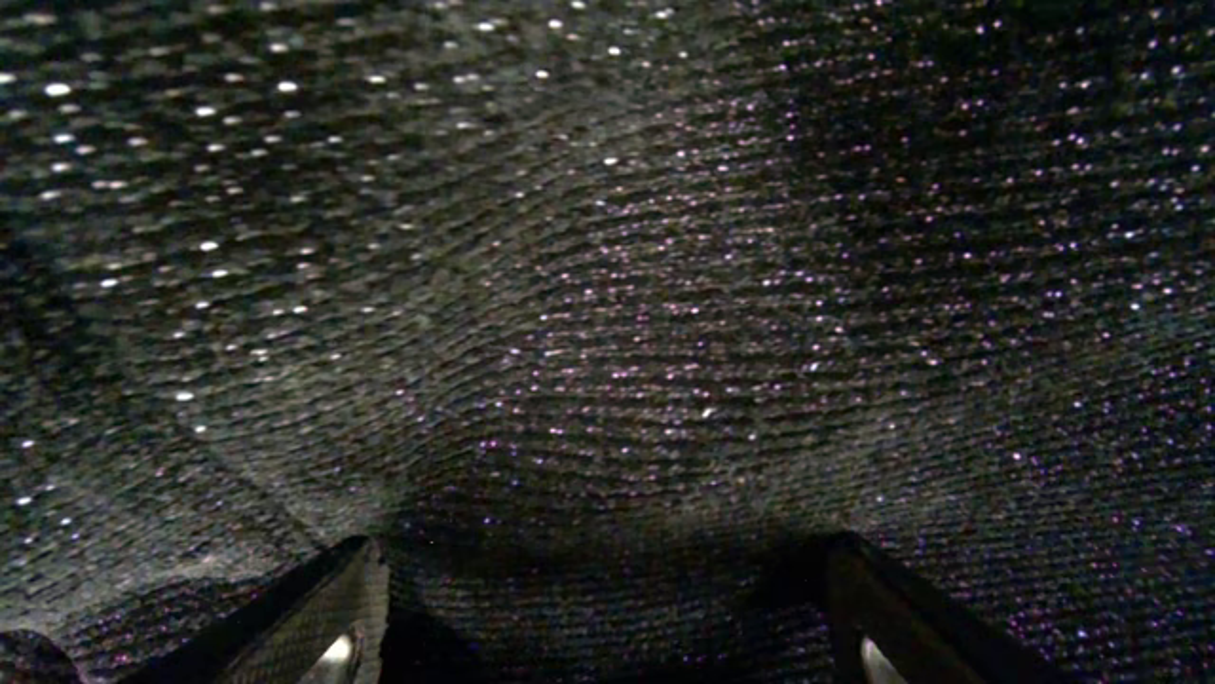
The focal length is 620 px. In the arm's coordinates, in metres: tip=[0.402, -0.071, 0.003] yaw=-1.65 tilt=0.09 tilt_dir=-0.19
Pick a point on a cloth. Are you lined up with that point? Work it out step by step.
Cloth: pixel (583, 293)
Spot straight below the gripper: (602, 527)
Offset right in the image ≈ -0.002 m
Offset up in the image ≈ 0.041 m
Image right, in the arm's axes = (cos(yaw), sin(yaw)) = (cos(-1.65), sin(-1.65)) = (-0.079, -0.997)
Image up, in the arm's axes = (-sin(yaw), cos(yaw)) = (0.997, -0.079)
Move = offset right × image right + offset up × image up = -0.002 × (-0.079, -0.997) + 0.041 × (0.997, -0.079) = (0.041, -0.001) m
Goal = tip + move = (0.402, -0.071) + (0.041, -0.001) = (0.443, -0.072) m
Length of the move = √(0.041² + (-0.001)²) = 0.041 m
Lined up (within 0.02 m)? 0.041 ≥ 0.02, so no
